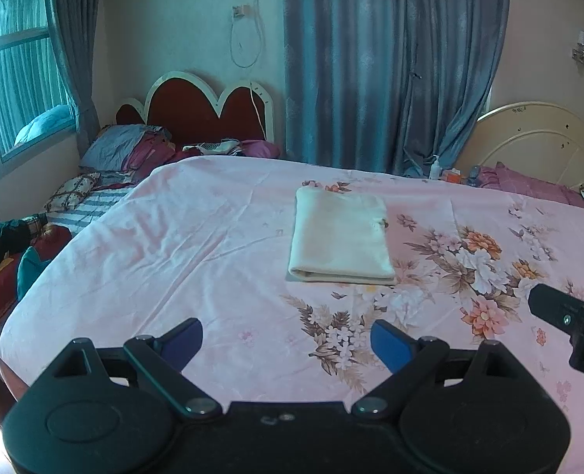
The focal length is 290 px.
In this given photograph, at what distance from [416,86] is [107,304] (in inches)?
72.84

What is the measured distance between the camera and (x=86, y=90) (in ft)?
5.375

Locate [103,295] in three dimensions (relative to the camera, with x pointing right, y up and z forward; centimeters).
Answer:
(-33.7, -9.9, 43.1)

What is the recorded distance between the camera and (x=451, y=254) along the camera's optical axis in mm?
521

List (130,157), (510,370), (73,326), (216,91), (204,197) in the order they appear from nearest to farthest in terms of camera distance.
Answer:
(510,370) → (73,326) → (204,197) → (130,157) → (216,91)

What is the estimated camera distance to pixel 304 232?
0.523m

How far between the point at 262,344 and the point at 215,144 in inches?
70.82

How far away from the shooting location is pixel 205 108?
1.876 meters

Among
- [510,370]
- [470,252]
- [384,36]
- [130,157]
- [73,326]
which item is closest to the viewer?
[510,370]

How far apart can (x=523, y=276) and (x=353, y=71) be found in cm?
156.4

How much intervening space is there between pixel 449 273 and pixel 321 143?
1516 mm

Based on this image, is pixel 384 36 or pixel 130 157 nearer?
pixel 384 36

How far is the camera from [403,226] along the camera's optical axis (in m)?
0.607

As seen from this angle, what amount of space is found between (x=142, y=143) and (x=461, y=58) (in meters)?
2.134

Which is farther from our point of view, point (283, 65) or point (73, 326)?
point (283, 65)

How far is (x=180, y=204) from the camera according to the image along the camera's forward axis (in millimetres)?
681

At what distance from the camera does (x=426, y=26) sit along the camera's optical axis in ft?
4.124

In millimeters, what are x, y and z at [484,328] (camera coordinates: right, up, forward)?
(306, -140, 367)

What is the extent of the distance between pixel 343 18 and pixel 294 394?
6.102ft

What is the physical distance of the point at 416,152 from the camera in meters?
1.730

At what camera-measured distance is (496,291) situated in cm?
42.8

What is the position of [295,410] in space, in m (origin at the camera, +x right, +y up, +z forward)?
(0.001, -0.040, 0.058)
